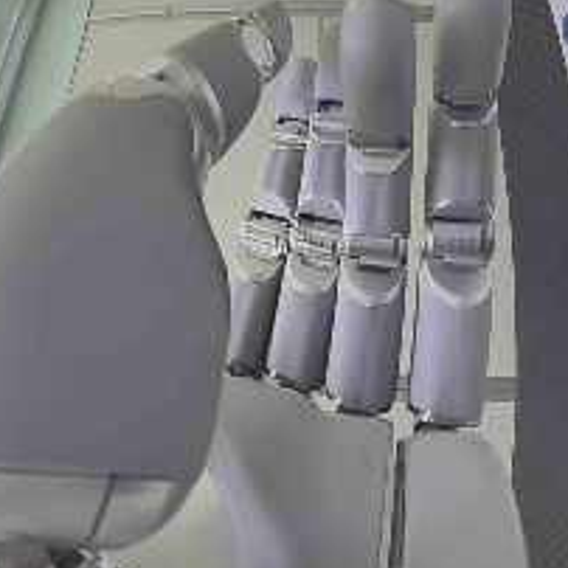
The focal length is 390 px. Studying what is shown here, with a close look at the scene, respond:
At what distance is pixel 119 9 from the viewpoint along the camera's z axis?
109.8 cm

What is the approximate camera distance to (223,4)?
1.054 m

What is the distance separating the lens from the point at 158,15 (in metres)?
1.078

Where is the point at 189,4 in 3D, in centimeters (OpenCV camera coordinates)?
(-28.8, -72.4, 106.9)

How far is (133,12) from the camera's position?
1.092 meters

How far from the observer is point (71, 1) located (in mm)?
1370

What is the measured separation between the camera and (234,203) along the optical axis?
3.117 feet

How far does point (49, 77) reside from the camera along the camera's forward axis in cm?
133.0

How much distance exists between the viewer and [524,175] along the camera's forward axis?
31.8 centimetres

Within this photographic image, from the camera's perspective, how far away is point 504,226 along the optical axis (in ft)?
2.901

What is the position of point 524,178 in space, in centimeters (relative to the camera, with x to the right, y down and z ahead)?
(22.3, -6.2, 31.9)

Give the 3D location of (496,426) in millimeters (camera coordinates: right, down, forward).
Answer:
(513, 292, 879)
